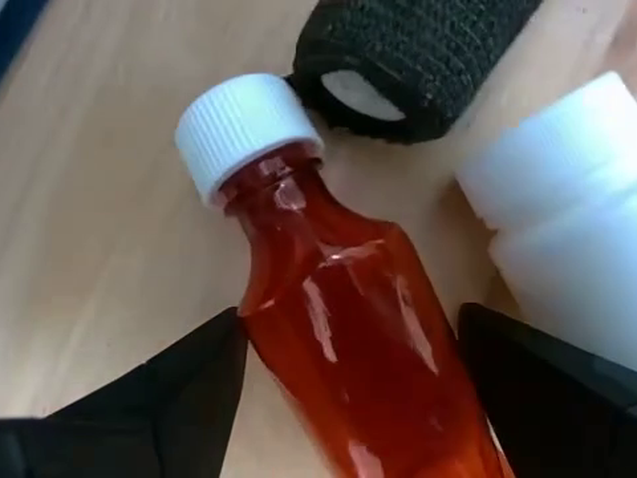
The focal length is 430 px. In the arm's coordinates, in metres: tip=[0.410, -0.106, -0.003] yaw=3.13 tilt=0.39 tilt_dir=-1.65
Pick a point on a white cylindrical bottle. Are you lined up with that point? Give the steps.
White cylindrical bottle: at (603, 211)
Where the gripper would land: (349, 318)
Error right in the picture ≈ 0.043 m
Error up in the picture ≈ 0.023 m
Picture right, in the arm's axes = (cos(yaw), sin(yaw)) = (cos(3.13), sin(3.13)) = (-1.000, 0.012)
Picture up, in the arm's axes = (-sin(yaw), cos(yaw)) = (-0.012, -1.000)
Move = error right × picture right + error up × picture up = 0.043 × (-1.000, 0.012) + 0.023 × (-0.012, -1.000) = (-0.043, -0.022) m
Target = tip + move = (0.410, -0.106) + (-0.043, -0.022) = (0.367, -0.128) m
Length of the move = √((-0.043)² + (-0.022)²) = 0.048 m
Lined up (within 0.02 m)? 0.048 ≥ 0.02, so no
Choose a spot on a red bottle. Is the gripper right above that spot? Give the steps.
Red bottle: at (352, 337)
Where the gripper would land: (349, 318)
Error right in the picture ≈ -0.003 m
Error up in the picture ≈ 0.001 m
Picture right, in the arm's axes = (cos(yaw), sin(yaw)) = (cos(3.13), sin(3.13)) = (-1.000, 0.012)
Picture up, in the arm's axes = (-sin(yaw), cos(yaw)) = (-0.012, -1.000)
Move = error right × picture right + error up × picture up = -0.003 × (-1.000, 0.012) + 0.001 × (-0.012, -1.000) = (0.003, -0.001) m
Target = tip + move = (0.410, -0.106) + (0.003, -0.001) = (0.413, -0.107) m
Length of the move = √(0.003² + (-0.001)²) = 0.003 m
Lined up (within 0.02 m)? 0.003 < 0.02, so yes
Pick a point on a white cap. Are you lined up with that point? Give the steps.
White cap: at (246, 118)
Where the gripper would land: (349, 318)
Error right in the picture ≈ -0.022 m
Error up in the picture ≈ 0.043 m
Picture right, in the arm's axes = (cos(yaw), sin(yaw)) = (cos(3.13), sin(3.13)) = (-1.000, 0.012)
Picture up, in the arm's axes = (-sin(yaw), cos(yaw)) = (-0.012, -1.000)
Move = error right × picture right + error up × picture up = -0.022 × (-1.000, 0.012) + 0.043 × (-0.012, -1.000) = (0.021, -0.043) m
Target = tip + move = (0.410, -0.106) + (0.021, -0.043) = (0.431, -0.149) m
Length of the move = √(0.021² + (-0.043)²) = 0.048 m
Lined up (within 0.02 m)? 0.048 ≥ 0.02, so no
